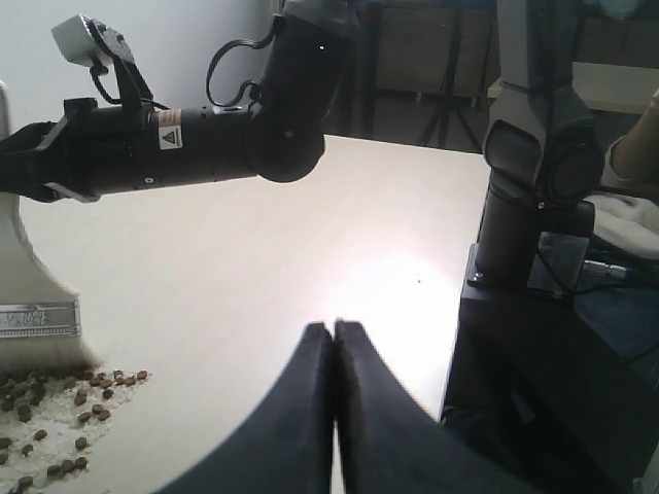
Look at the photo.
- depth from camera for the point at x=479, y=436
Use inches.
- That's 14 in.
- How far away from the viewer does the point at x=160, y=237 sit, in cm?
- I'd estimate 61 cm.
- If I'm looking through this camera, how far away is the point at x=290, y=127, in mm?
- The depth is 351 mm.
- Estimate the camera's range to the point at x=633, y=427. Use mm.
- Roughly 372 mm.
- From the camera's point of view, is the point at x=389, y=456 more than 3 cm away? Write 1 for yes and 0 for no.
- 1
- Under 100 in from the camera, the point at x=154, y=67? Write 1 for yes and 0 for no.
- 1
